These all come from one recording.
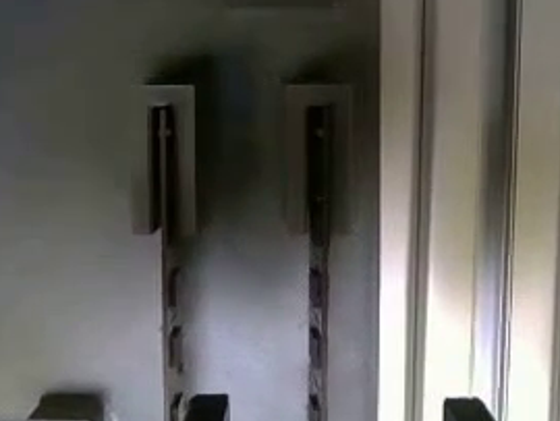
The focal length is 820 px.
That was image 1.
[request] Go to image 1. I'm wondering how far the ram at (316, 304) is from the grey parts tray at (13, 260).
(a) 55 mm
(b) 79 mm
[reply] b
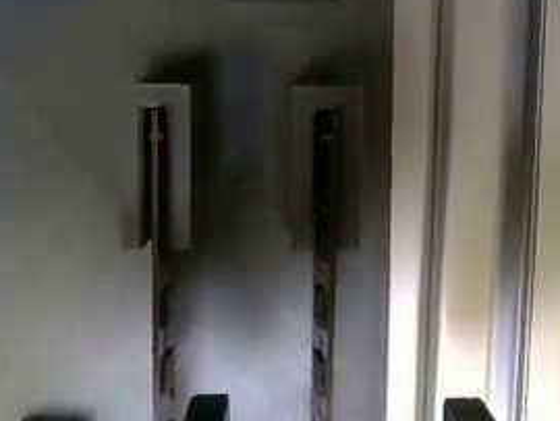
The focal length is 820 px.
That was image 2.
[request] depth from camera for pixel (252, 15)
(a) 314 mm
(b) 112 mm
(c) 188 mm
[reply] c
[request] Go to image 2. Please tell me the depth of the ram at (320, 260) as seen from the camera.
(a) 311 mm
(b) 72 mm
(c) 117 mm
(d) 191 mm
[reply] d
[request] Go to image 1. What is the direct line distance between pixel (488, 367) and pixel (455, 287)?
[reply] 24 mm
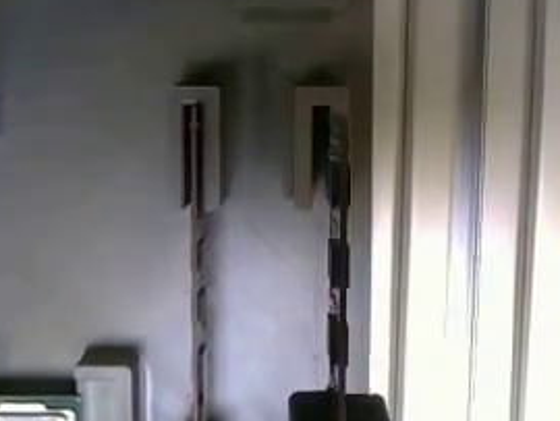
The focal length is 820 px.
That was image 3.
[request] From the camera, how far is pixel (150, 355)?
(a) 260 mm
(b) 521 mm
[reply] a
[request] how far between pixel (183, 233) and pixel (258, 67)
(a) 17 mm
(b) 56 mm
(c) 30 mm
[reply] b
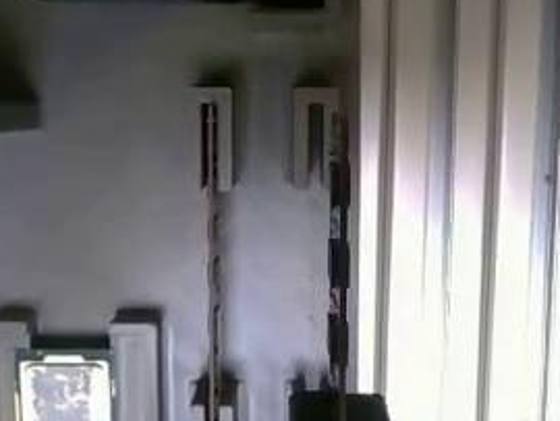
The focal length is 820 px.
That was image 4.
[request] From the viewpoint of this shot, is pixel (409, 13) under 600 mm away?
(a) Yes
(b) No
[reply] a
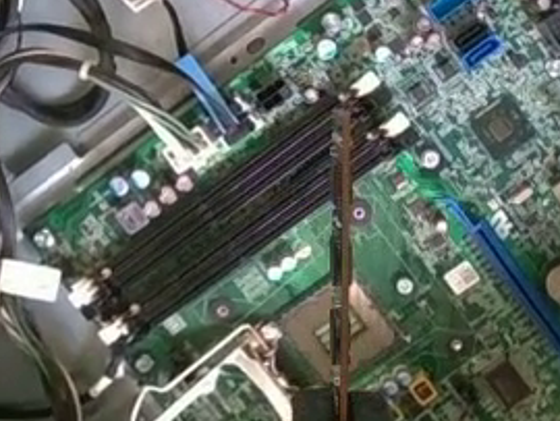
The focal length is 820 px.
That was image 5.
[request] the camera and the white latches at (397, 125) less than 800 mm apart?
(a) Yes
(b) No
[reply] a
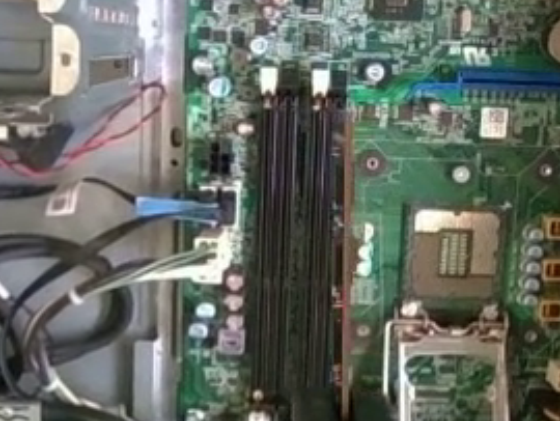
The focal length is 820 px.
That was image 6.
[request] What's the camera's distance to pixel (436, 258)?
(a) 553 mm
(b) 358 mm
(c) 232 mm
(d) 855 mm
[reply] b
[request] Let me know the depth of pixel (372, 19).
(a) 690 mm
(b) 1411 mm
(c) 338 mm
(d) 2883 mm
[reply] c
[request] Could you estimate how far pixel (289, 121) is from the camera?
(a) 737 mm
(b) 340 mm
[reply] b
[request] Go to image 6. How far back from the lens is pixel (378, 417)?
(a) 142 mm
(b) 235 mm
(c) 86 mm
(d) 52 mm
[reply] a
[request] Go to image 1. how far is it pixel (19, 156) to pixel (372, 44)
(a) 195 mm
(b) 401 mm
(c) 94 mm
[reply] c
